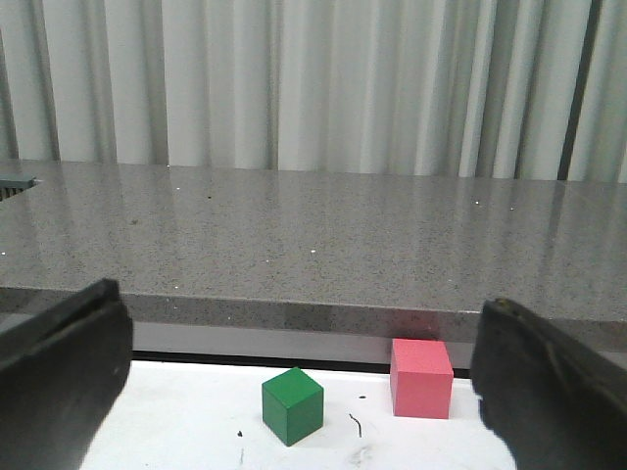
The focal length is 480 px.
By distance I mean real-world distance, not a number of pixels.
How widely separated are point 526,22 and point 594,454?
3.733ft

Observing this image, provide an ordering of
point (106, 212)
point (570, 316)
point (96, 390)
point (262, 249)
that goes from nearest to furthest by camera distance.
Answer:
point (96, 390) < point (570, 316) < point (262, 249) < point (106, 212)

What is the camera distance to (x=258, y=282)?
62.7cm

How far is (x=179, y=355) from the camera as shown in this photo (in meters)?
0.628

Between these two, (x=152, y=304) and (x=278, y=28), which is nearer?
(x=152, y=304)

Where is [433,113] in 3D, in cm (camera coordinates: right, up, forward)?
(27.6, 23.2, 111.6)

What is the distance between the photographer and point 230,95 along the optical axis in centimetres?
115.3

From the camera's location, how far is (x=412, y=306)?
1.887 ft

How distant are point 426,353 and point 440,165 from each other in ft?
2.374

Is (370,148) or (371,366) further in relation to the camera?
(370,148)

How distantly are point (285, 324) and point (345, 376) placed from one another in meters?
0.099

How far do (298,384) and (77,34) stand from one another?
3.387 ft

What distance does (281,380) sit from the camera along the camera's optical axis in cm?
51.4

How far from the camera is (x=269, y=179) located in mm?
1108

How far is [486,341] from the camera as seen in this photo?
94 millimetres

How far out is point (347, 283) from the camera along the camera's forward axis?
628 millimetres

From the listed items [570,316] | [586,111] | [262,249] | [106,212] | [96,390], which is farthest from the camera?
[586,111]

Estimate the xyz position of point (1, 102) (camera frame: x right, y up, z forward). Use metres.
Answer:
(-0.782, 0.277, 1.210)

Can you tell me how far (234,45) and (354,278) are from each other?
69.3 cm

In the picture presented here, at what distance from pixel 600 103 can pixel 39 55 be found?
132.3 cm

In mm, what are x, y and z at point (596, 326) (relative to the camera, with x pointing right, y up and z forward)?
(326, -131, 561)

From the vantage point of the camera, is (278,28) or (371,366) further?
(278,28)

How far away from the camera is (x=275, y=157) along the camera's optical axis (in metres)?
1.234
